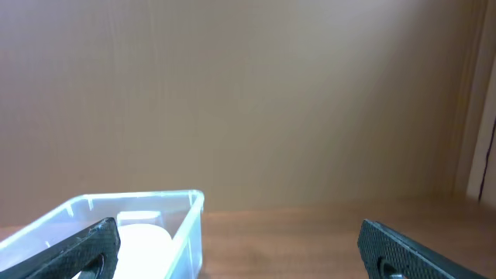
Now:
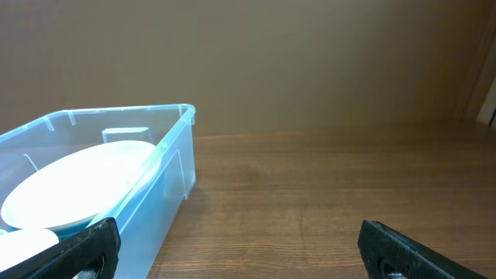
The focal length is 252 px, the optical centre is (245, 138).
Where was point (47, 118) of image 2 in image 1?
[68, 204]
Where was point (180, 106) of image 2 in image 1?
[190, 194]
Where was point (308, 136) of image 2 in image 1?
[308, 213]
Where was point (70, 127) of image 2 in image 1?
[88, 211]
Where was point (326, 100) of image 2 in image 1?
[323, 177]
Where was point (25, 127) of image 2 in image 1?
[50, 214]
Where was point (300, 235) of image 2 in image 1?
out of view
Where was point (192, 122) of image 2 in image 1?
[201, 209]
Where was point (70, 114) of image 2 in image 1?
[90, 200]
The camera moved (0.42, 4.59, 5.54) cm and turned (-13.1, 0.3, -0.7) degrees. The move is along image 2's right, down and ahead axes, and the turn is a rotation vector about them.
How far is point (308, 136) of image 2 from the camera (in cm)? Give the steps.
Match in image 1: (308, 213)
Lens distortion: small
Without the rotation = (308, 213) rotated by (13.1, -0.3, 0.7) degrees = (304, 154)
Shift in y = 154 - 136 = 18 px
Pixels from centre = 154 - 138 = 16 px
Depth = (focal length × move down - pixels from centre × move ahead) / shift = (252 × 4.59 - 16 × 5.54) / 18 = (1156.68 - 88.64) / 18 = 1068.04 / 18 = 59.3 cm
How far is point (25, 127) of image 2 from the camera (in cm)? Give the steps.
Match in image 1: (50, 214)
Lens distortion: small
Without the rotation = (50, 214) rotated by (13.1, -0.3, 0.7) degrees = (55, 152)
Shift in x = 55 - 25 = 30 px
Pixels from centre = 55 - 245 = -190 px
Depth = (focal length × move right - pixels from centre × move ahead) / shift = (252 × 0.42 - (-190) × 5.54) / 30 = (105.84 - (-1052.6)) / 30 = 1158.44 / 30 = 38.6 cm
